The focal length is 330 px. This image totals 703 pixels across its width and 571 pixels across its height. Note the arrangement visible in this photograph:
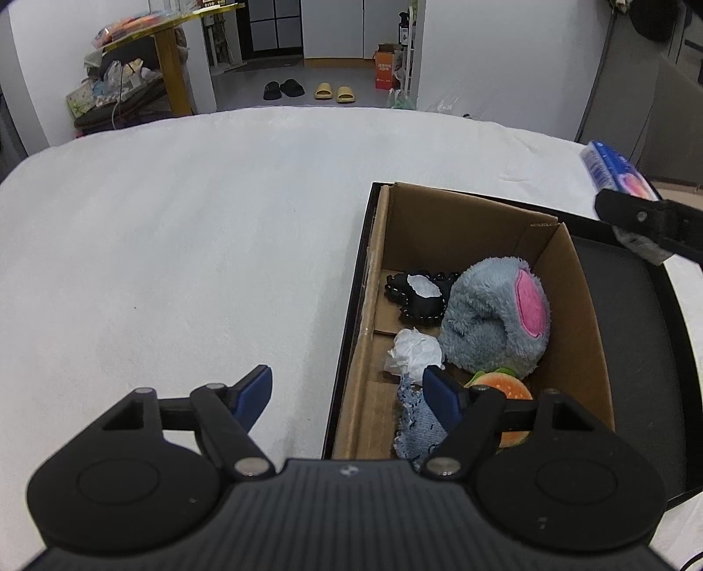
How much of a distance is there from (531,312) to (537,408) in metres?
0.113

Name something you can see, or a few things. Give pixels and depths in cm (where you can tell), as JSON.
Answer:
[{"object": "pink ear", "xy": [531, 304], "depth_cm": 17.7}, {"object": "burger plush", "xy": [509, 390]}, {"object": "denim scrap", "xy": [418, 421], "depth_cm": 18.0}, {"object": "crumpled white tissue", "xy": [415, 351], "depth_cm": 20.2}, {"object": "open cardboard box", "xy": [462, 219], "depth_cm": 22.4}]

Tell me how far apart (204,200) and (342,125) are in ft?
0.846

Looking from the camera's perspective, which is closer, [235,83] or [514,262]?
[514,262]

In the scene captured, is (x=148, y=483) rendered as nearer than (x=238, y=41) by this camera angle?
Yes

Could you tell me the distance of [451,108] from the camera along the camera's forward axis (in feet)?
3.846

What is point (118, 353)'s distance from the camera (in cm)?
23.9

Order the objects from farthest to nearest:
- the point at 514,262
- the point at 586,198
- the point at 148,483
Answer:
the point at 586,198
the point at 514,262
the point at 148,483

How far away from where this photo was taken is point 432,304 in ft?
0.767

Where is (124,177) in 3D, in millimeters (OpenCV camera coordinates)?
(-368, -186, 428)

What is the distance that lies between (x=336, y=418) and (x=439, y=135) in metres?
0.455

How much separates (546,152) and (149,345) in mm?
633

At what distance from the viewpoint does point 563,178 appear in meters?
0.412

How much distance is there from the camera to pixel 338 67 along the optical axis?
76.00 inches

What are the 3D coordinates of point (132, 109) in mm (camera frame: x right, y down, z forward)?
(-769, -647, 856)

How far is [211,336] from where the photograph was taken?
9.96 inches

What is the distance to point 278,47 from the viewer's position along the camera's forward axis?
2.223 m

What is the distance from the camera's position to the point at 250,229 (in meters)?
0.333
